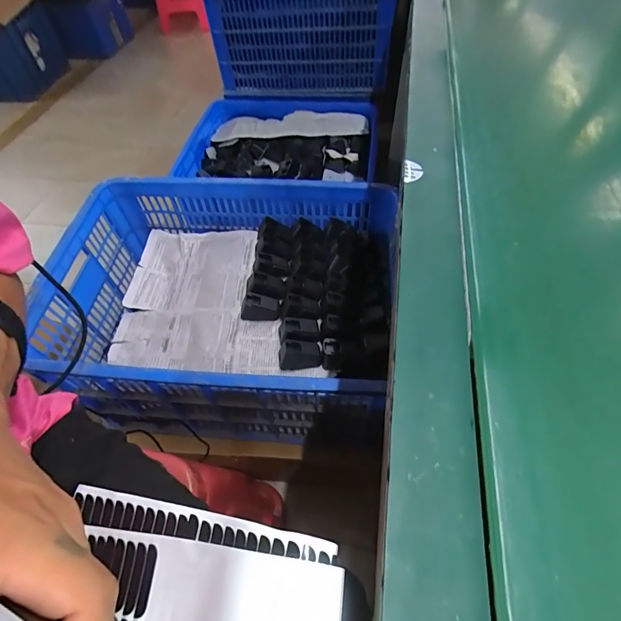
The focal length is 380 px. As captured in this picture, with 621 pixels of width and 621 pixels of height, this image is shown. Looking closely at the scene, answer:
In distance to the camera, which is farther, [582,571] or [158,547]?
[158,547]

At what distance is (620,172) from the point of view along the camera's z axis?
117.0cm

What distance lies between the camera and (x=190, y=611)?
209 millimetres

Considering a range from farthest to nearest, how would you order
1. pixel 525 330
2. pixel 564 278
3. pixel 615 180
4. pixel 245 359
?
pixel 525 330 > pixel 564 278 > pixel 615 180 > pixel 245 359

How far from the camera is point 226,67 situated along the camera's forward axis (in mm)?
1341

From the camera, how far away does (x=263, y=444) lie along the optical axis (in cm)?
70.0

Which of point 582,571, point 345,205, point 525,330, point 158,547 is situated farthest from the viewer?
point 525,330

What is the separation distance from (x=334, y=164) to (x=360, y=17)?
1.668ft

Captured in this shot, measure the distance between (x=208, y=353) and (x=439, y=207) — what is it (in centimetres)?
43.7

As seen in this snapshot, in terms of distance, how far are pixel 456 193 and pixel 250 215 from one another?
0.487 meters

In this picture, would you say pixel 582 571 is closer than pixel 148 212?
Yes

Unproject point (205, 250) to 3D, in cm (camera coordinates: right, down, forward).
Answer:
(-21.7, -12.4, 77.2)

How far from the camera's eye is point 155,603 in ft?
0.731

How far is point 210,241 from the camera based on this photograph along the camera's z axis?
2.560 feet

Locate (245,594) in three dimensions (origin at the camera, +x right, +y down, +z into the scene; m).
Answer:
(-0.034, 0.149, 0.196)

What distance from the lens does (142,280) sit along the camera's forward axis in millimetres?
731

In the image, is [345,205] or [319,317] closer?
[319,317]

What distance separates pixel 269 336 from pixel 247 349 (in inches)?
1.75

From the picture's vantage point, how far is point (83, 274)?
71.3 cm

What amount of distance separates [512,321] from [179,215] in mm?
1702

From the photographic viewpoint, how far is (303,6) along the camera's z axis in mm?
1199

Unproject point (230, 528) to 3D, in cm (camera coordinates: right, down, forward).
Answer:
(-4.9, 13.5, 23.1)

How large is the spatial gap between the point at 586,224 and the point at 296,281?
126.6cm
